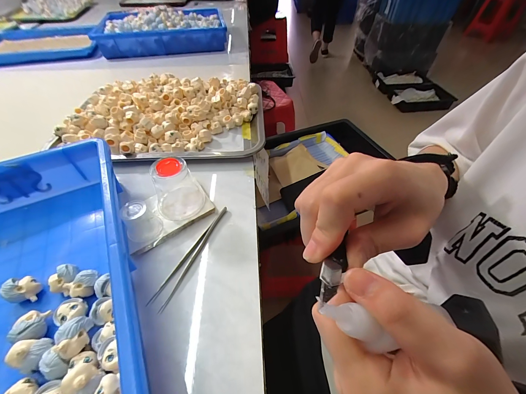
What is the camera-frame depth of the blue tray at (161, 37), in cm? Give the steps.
Edges: (90, 37), (226, 28)
Physical size parallel to the image plane ≈ 42.4 cm
Apparent size = sqrt((226 - 90)^2 + (37 - 28)^2) = 136 px
Focal length ≈ 240 px
Distance = focal length * physical size / apparent size = 240 * 42.4 / 136 = 74.8 cm
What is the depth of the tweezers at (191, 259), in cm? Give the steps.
Edges: (224, 207), (153, 301)
Physical size parallel to the image plane ≈ 13.3 cm
Apparent size = sqrt((224 - 153)^2 + (301 - 207)^2) = 118 px
Distance = focal length * physical size / apparent size = 240 * 13.3 / 118 = 27.1 cm
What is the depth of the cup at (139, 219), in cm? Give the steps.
Edges: (123, 221), (162, 221)
Physical size parallel to the image plane ≈ 4.4 cm
Apparent size = 162 - 123 = 39 px
Distance = focal length * physical size / apparent size = 240 * 4.4 / 39 = 27.1 cm
